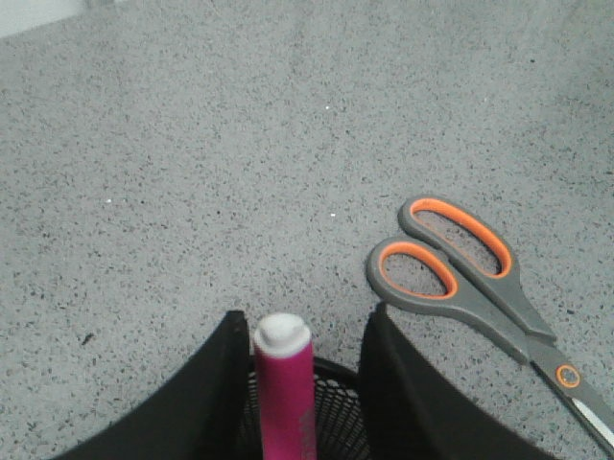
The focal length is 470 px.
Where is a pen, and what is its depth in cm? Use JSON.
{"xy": [285, 393], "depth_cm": 12.4}
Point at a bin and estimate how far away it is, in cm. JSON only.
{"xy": [336, 413], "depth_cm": 14.6}
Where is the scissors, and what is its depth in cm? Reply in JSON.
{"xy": [460, 278], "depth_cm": 25.8}
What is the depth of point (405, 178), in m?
0.313
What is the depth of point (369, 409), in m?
0.119
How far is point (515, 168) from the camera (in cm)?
32.5
